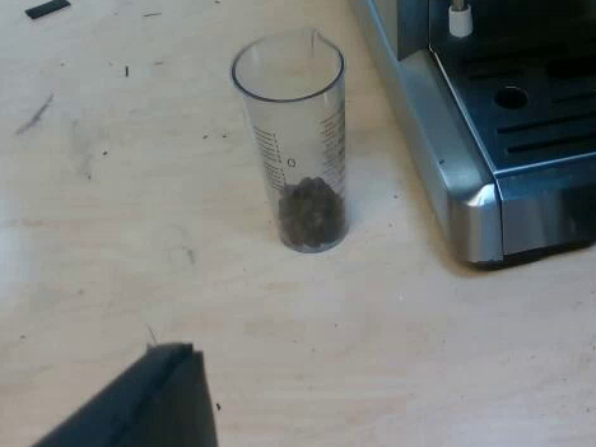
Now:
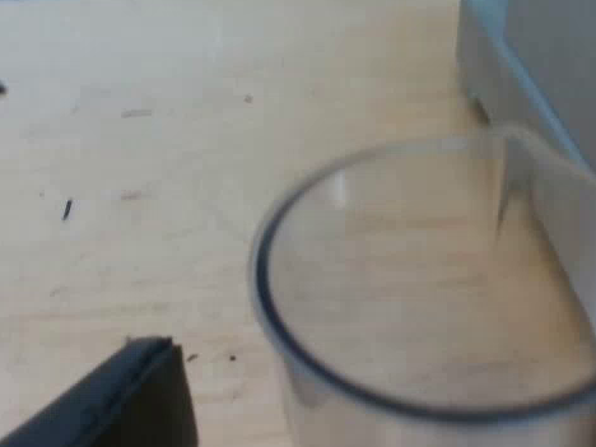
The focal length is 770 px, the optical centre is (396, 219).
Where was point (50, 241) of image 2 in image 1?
[121, 88]
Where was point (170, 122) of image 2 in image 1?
[173, 19]
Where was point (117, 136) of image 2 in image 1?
[144, 29]
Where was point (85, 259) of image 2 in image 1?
[143, 96]
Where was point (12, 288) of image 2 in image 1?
[109, 111]
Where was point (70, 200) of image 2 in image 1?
[127, 66]
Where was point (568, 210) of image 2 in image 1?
[382, 57]
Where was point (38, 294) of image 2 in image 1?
[123, 113]
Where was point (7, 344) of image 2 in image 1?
[114, 136]
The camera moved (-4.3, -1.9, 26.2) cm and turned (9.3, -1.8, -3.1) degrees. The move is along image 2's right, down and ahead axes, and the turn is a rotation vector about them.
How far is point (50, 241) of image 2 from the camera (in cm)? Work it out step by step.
Same point in image 1: (121, 88)
Lens distortion: small
Without the rotation = (121, 88) rotated by (-9.3, 1.8, 3.1) degrees = (156, 201)
Shift in x = 156 − 50 = 106 px
Pixels from centre = 156 − 396 = -240 px
Depth = (focal length × move right − pixels from centre × move ahead) / shift = (770 × (-4.3) − (-240) × 26.2) / 106 = (-3311 − (-6288)) / 106 = 2977 / 106 = 28.1 cm
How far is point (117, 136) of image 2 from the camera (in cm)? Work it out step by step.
Same point in image 1: (144, 29)
Lens distortion: small
Without the rotation = (144, 29) rotated by (-9.3, 1.8, 3.1) degrees = (184, 147)
Shift in x = 184 − 117 = 67 px
Pixels from centre = 184 − 396 = -212 px
Depth = (focal length × move right − pixels from centre × move ahead) / shift = (770 × (-4.3) − (-212) × 26.2) / 67 = (-3311 − (-5554.4)) / 67 = 2243.4 / 67 = 33.5 cm
